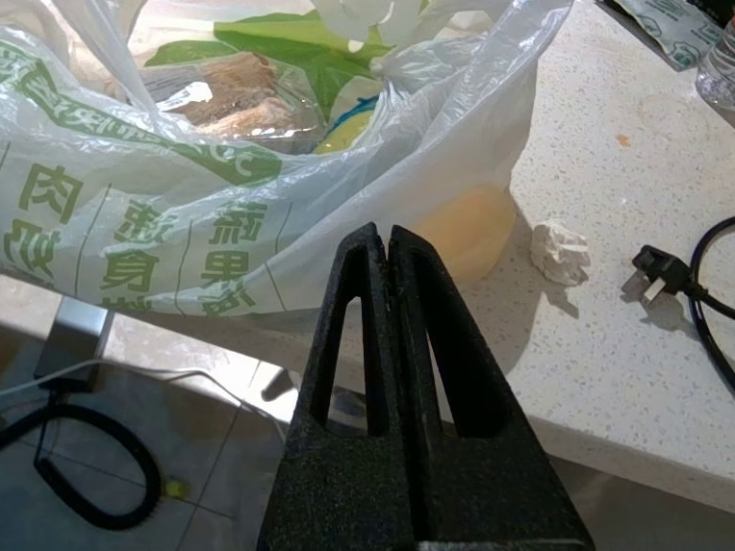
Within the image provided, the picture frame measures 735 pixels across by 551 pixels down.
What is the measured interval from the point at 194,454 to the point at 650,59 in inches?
37.94

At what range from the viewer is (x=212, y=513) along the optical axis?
1.076 meters

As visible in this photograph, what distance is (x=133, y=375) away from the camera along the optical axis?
123.5cm

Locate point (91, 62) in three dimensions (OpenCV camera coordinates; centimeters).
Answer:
(-17.0, -13.1, 37.0)

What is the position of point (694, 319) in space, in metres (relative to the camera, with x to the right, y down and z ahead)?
(0.218, 0.029, 0.425)

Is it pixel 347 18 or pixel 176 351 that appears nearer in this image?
pixel 347 18

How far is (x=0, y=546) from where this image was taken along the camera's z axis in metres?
0.998

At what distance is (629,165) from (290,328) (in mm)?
334

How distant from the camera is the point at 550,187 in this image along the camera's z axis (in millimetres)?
495

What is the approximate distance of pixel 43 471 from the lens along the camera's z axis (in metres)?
1.085

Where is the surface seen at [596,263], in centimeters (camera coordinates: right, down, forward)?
(16.2, -0.8, 44.8)

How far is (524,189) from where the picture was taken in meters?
0.488

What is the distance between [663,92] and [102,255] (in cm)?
53.8

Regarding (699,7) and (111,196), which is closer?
(111,196)

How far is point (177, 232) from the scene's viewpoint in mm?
305

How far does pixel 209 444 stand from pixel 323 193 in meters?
0.957

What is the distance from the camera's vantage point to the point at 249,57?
0.455m

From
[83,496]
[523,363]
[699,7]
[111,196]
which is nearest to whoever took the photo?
[111,196]

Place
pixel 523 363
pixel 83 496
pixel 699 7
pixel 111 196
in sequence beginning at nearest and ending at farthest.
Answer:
pixel 111 196
pixel 523 363
pixel 699 7
pixel 83 496

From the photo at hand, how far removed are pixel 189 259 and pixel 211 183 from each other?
0.044m

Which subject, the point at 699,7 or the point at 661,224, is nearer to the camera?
the point at 661,224

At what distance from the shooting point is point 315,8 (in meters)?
0.428

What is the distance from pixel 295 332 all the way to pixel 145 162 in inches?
4.91
